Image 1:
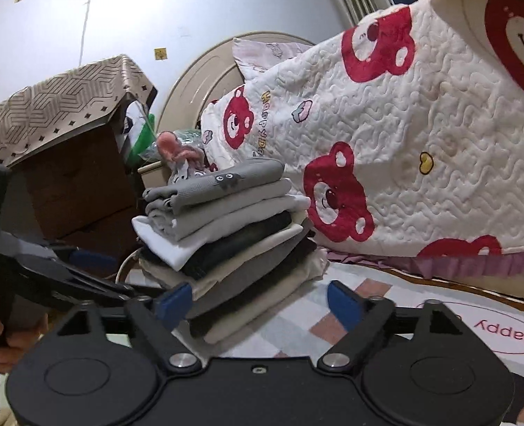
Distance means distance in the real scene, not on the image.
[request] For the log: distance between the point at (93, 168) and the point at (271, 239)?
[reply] 59.6 cm.
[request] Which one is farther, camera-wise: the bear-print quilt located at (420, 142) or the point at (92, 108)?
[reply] The point at (92, 108).
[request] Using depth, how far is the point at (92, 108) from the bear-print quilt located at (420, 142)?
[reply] 79.8 cm.
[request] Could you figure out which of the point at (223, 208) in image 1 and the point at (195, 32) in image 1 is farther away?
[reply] The point at (195, 32) in image 1.
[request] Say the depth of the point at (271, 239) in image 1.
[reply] 48.9 cm.
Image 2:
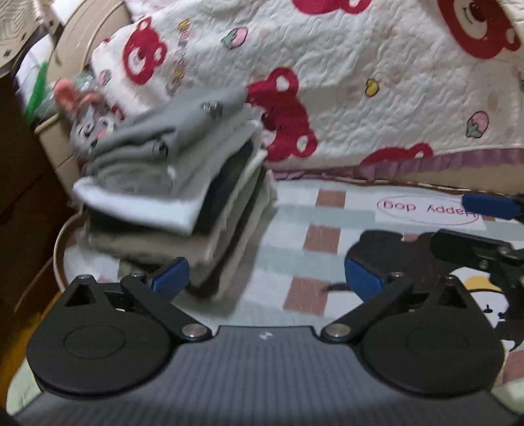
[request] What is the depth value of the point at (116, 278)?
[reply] 48.5 cm.
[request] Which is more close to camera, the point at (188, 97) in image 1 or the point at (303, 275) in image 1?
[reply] The point at (303, 275) in image 1.
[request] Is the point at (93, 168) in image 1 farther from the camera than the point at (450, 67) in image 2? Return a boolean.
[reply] True
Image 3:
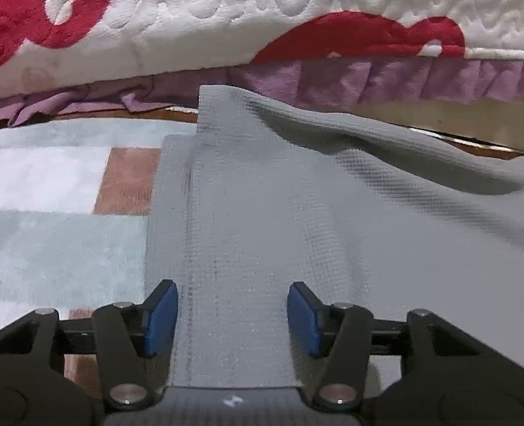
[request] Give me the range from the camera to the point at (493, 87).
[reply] 29.1 cm.
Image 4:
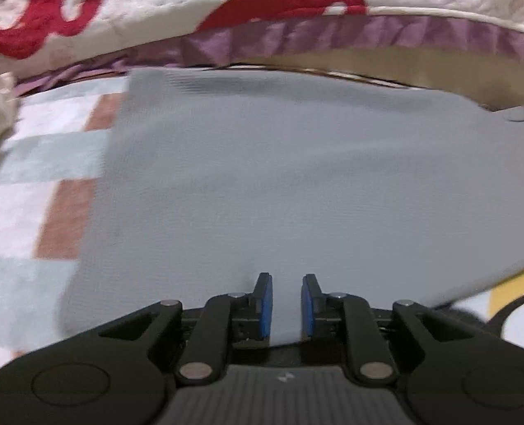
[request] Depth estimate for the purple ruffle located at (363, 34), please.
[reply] 30.9 cm.
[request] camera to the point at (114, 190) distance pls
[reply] 20.3 cm.
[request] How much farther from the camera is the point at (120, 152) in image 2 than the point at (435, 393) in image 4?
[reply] 22.7 cm.
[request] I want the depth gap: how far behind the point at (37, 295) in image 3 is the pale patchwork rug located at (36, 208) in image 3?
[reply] 3.7 cm.
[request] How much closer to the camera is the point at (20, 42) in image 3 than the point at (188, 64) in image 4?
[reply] 11.8 cm.
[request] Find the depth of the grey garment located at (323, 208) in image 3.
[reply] 20.3 cm.
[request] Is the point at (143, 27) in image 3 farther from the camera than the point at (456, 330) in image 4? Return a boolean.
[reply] True
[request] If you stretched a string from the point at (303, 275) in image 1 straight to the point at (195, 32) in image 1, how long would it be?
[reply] 158.7 cm.
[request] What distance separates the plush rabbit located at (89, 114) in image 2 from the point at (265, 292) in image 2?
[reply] 73.9 cm.
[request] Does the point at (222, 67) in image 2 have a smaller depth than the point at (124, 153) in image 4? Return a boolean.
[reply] False
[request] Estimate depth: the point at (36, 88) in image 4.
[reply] 29.0 cm.
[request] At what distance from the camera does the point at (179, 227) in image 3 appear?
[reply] 17.8 cm.
